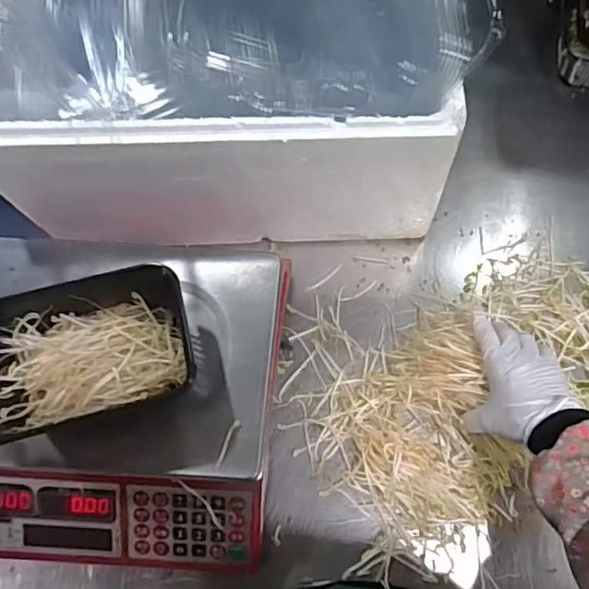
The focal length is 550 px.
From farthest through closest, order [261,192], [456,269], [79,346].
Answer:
[456,269] → [261,192] → [79,346]

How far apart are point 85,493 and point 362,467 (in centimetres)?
26.8

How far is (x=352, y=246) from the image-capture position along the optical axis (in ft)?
2.214

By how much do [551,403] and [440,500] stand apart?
0.153m

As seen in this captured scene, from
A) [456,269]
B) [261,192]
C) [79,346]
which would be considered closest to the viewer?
[79,346]

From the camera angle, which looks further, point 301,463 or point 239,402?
point 301,463

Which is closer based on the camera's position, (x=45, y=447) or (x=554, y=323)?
(x=45, y=447)

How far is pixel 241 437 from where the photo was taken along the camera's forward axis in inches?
19.99

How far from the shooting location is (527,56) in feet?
2.429

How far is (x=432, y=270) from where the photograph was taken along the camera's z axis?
65.1 centimetres

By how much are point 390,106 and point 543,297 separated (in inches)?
12.03

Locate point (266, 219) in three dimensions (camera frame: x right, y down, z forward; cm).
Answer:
(-2.6, -8.1, 63.1)

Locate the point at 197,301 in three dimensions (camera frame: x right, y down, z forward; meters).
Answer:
(-0.088, 0.009, 0.549)

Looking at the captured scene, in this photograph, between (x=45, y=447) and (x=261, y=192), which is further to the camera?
(x=261, y=192)

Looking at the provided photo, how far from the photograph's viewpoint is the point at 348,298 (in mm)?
650

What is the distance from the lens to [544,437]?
1.490 ft

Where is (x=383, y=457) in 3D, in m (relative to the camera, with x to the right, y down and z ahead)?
(0.096, 0.173, 0.562)

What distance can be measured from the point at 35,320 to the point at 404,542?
41.1 centimetres

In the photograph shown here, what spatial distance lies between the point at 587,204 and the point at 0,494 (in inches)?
28.74

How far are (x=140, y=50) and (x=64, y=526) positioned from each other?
0.455m

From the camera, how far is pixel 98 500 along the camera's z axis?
53.9 centimetres

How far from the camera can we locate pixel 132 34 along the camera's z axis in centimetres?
55.3

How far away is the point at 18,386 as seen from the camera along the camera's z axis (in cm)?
50.5
